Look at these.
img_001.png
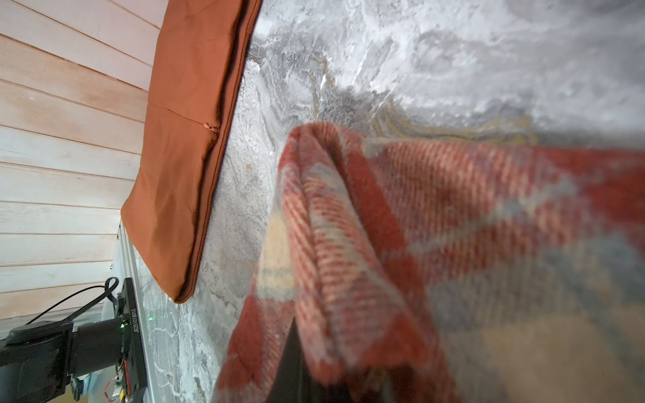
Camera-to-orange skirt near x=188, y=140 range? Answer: The camera's distance to the orange skirt near x=188, y=140 comes out to 242 mm.
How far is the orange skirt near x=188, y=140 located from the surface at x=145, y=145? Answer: In the real scene, the orange skirt near x=188, y=140 and the surface at x=145, y=145 are separated by 228 mm, point to point.
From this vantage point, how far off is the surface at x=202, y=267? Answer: The range from the camera to the surface at x=202, y=267 is 217 mm.
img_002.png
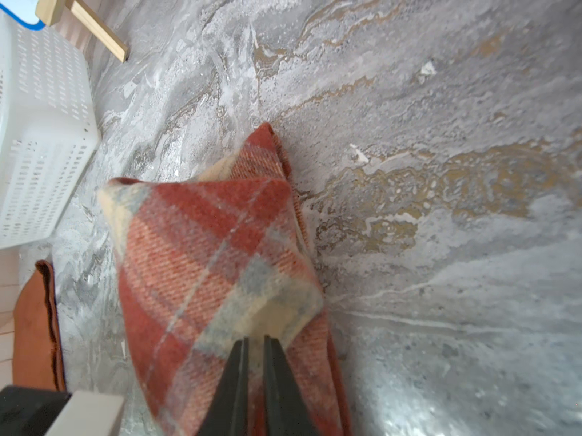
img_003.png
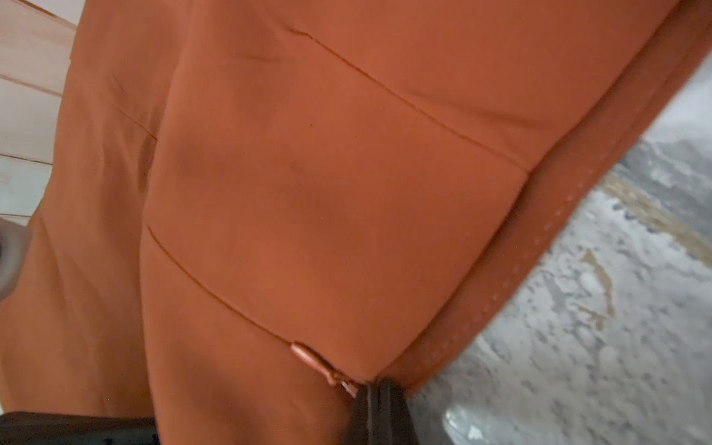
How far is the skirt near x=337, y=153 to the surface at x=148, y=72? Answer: Between the skirt near x=337, y=153 and the surface at x=148, y=72, the distance is 146 mm.
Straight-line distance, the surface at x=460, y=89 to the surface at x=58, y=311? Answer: As the crow flies, the surface at x=460, y=89 to the surface at x=58, y=311 is 269 mm.
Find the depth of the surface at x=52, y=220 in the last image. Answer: The scene depth at the surface at x=52, y=220 in the last image is 270 mm.
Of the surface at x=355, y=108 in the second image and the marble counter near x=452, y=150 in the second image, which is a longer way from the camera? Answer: Comparing the marble counter near x=452, y=150 in the second image and the surface at x=355, y=108 in the second image, the more distant object is the surface at x=355, y=108 in the second image.
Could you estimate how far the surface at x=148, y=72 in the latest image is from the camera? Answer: By my estimate, the surface at x=148, y=72 in the latest image is 191 mm from the camera.
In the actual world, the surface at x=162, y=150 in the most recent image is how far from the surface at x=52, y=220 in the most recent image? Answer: The segment joining the surface at x=162, y=150 in the most recent image and the surface at x=52, y=220 in the most recent image has a length of 189 mm.
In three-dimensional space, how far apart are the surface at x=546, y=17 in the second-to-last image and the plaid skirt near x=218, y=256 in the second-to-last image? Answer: The surface at x=546, y=17 in the second-to-last image and the plaid skirt near x=218, y=256 in the second-to-last image sit about 157 mm from each other.
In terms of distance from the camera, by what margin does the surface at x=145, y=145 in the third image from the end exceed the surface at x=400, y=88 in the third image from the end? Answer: The depth of the surface at x=145, y=145 in the third image from the end exceeds that of the surface at x=400, y=88 in the third image from the end by 305 mm.
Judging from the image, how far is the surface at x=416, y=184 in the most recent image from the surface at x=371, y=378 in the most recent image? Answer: The 3D distance between the surface at x=416, y=184 in the most recent image and the surface at x=371, y=378 in the most recent image comes to 57 mm.
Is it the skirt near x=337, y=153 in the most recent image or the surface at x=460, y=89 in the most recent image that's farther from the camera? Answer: Comparing how far the skirt near x=337, y=153 in the most recent image and the surface at x=460, y=89 in the most recent image are from the camera, the farther is the skirt near x=337, y=153 in the most recent image.
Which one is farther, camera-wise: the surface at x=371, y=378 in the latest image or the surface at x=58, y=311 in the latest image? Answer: As for the surface at x=371, y=378 in the latest image and the surface at x=58, y=311 in the latest image, the farther away is the surface at x=58, y=311 in the latest image.
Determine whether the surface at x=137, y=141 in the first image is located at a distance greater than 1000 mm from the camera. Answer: nope
